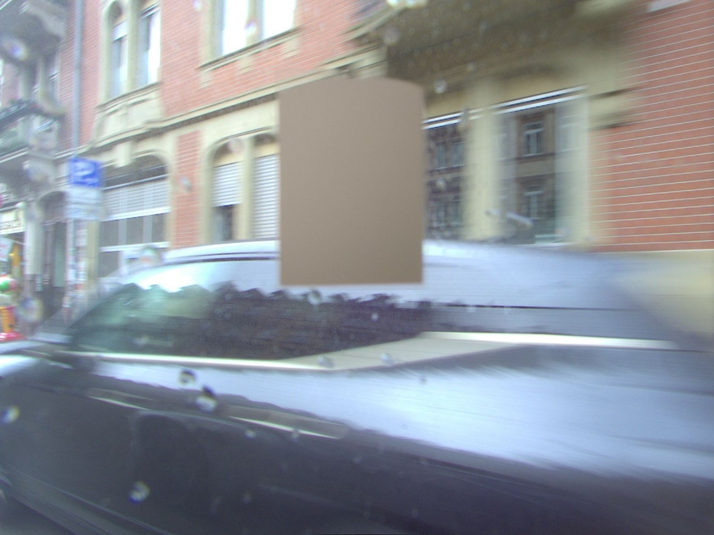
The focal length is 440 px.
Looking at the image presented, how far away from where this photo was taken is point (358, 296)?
5.20 ft

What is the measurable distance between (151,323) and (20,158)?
10.8m

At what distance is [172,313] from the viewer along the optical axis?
3531 mm

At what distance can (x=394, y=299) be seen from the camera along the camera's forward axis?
62.0 inches

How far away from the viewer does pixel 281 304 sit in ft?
5.89

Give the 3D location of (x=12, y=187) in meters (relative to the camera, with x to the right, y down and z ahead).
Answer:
(-9.62, -2.14, 12.36)

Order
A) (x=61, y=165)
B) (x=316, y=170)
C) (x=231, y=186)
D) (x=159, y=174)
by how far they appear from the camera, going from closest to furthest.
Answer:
(x=316, y=170) → (x=231, y=186) → (x=159, y=174) → (x=61, y=165)

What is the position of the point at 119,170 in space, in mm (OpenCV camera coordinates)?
(-5363, -2090, 9962)

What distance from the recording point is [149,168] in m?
9.35

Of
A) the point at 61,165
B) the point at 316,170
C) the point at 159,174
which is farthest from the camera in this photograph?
the point at 61,165

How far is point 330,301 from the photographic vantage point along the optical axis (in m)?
1.67

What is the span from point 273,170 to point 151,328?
4.54m

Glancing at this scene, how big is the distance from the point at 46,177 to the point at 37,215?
991mm

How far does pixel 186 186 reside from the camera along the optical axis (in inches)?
327

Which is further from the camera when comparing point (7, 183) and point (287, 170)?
point (7, 183)

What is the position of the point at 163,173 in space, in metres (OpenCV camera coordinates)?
(-4.29, -2.00, 9.75)

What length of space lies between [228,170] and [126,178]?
153 inches

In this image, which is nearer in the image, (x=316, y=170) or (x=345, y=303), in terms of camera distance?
(x=345, y=303)

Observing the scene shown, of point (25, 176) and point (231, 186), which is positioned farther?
point (25, 176)

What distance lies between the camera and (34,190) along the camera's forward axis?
11.7m

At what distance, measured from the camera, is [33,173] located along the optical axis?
1178cm

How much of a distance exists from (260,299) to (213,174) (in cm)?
696

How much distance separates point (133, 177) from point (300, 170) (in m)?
5.48
